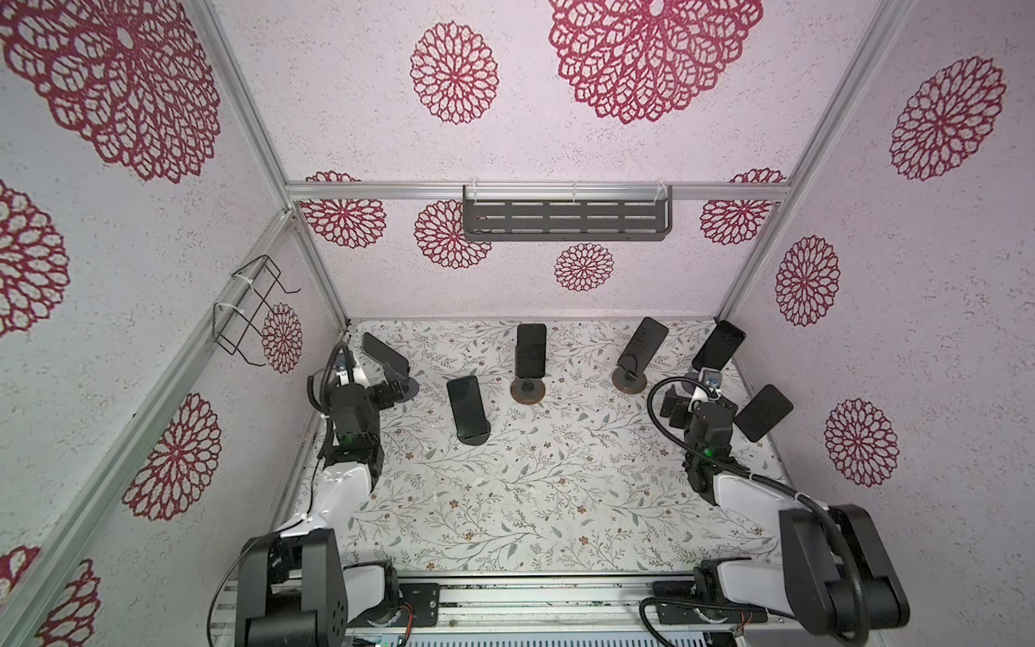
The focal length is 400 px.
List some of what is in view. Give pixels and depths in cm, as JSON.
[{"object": "black phone on centre stand", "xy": [530, 357], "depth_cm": 99.8}, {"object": "black phone on wood-rim stand", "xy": [639, 352], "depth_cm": 102.3}, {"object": "dark grey round stand", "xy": [475, 433], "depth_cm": 93.3}, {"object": "centre wood-rim phone stand", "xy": [525, 391], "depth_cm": 106.3}]
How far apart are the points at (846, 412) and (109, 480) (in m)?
1.255
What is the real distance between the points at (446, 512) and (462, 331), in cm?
54.3
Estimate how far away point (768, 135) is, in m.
0.875
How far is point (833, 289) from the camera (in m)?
0.860
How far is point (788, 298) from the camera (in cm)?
100.0
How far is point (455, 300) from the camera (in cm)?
123.2
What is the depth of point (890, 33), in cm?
71.5
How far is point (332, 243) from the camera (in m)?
1.065
